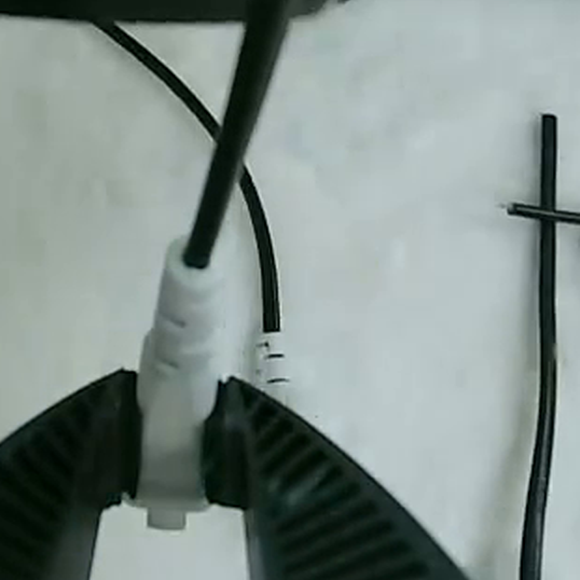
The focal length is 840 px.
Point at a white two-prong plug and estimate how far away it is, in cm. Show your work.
Position in the image: (174, 411)
Endpoints: (139, 378), (216, 389)
Apparent size = sqrt((216 - 139)^2 + (389 - 378)^2) = 78 px
True size ≈ 1.2 cm
Depth = focal length * true size / apparent size = 840 * 1.2 / 78 = 12.9 cm
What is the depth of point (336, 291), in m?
0.24
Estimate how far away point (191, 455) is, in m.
0.13
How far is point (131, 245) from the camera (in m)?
0.24
